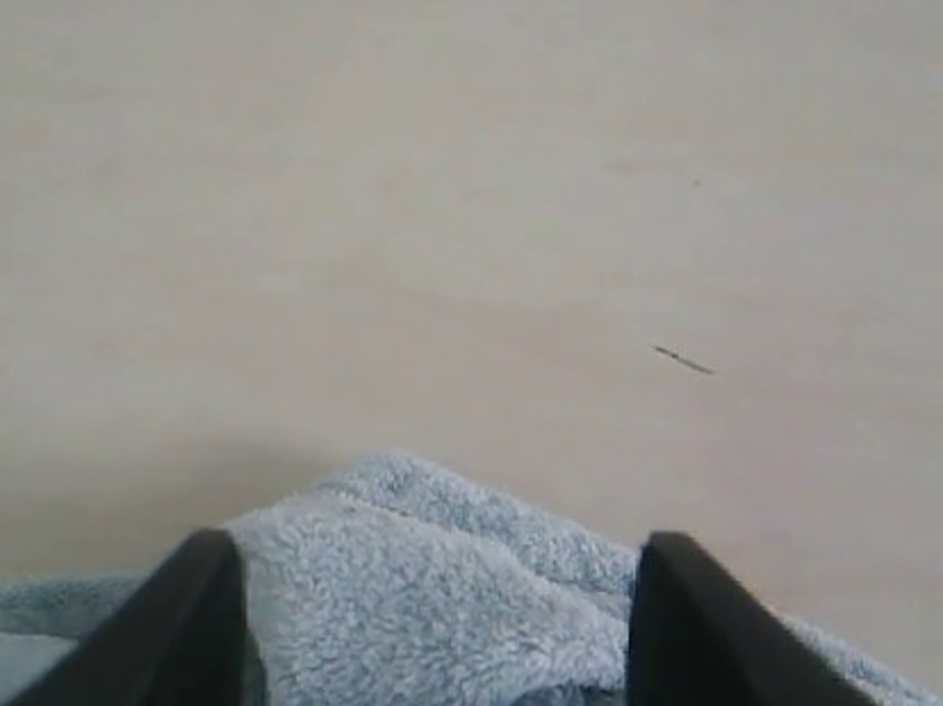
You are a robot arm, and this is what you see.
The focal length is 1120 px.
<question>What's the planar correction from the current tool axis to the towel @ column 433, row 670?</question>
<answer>0.1 centimetres to the left and 7.5 centimetres down</answer>
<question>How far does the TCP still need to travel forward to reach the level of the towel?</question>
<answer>about 8.8 centimetres</answer>
